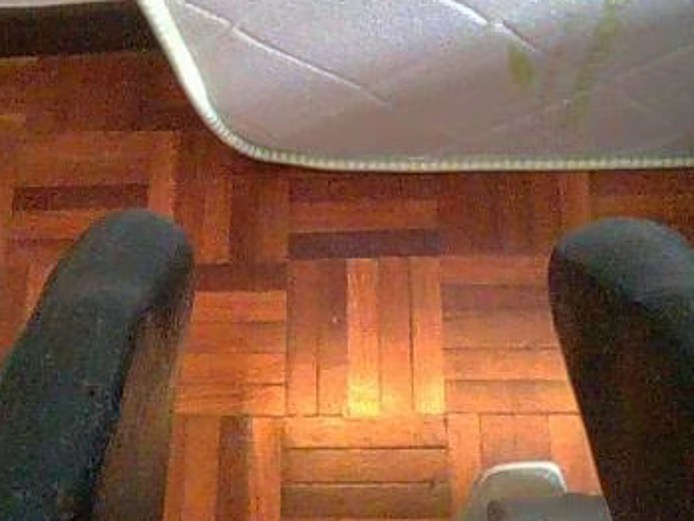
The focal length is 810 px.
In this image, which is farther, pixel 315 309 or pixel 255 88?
pixel 315 309

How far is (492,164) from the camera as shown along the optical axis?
668 millimetres

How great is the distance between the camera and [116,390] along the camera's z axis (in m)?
0.07

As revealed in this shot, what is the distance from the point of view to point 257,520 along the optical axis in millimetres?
618

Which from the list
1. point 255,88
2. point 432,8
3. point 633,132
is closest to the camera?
point 432,8

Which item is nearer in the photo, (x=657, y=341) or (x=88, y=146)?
(x=657, y=341)

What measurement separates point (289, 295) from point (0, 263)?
0.26 meters

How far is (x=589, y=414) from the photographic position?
0.10 m

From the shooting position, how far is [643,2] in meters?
0.46

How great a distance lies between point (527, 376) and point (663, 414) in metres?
0.58

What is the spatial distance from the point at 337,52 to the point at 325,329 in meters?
0.24

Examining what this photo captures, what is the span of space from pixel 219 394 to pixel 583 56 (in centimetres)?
37.2

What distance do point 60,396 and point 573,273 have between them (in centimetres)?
6.2

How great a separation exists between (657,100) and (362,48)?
0.22 meters

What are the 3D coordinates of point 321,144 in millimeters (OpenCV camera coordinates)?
(-21, -92, 636)

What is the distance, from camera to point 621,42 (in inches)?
19.47

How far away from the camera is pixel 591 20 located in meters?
0.47

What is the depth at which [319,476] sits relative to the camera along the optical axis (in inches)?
24.61

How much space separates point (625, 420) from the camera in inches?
3.45

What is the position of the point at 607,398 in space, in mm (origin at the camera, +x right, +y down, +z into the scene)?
(29, 16, 93)

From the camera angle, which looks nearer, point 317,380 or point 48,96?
point 317,380

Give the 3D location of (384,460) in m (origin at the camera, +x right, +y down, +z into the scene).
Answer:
(0.028, 0.152, 0.626)

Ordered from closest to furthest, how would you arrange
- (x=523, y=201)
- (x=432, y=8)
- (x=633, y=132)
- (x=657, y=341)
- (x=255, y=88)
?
1. (x=657, y=341)
2. (x=432, y=8)
3. (x=255, y=88)
4. (x=633, y=132)
5. (x=523, y=201)
